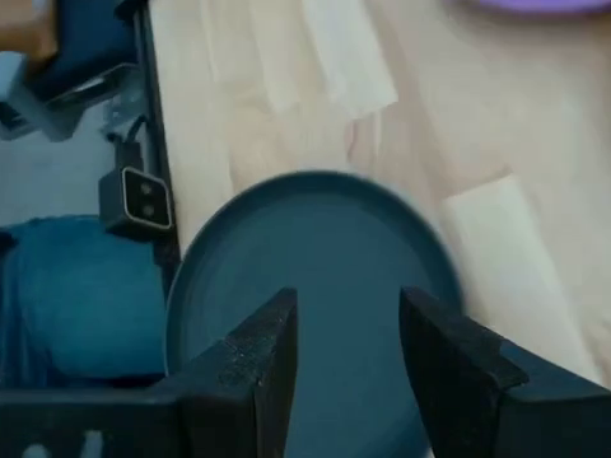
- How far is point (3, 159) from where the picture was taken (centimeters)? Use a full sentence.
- Relative to the camera, point (3, 159) sits at a depth of 182.0 centimeters.
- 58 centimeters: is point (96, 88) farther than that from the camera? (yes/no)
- yes
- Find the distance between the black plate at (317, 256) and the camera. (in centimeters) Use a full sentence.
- The black plate at (317, 256) is at a depth of 27.3 centimeters.
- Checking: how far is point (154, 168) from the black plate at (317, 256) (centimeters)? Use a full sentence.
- The Euclidean distance from point (154, 168) to the black plate at (317, 256) measures 17.7 centimeters.
